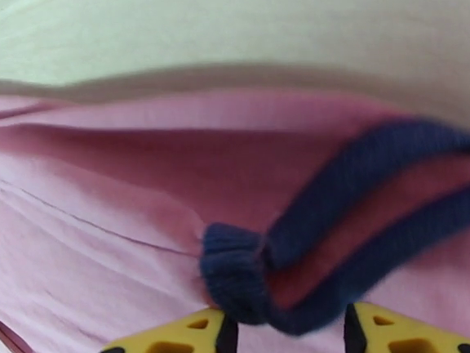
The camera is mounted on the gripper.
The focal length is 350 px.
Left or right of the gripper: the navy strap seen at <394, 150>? right
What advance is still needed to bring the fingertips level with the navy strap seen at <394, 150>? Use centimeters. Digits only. 4.4
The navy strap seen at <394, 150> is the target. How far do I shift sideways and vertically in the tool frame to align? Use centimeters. right by 3.5, up by 3.2
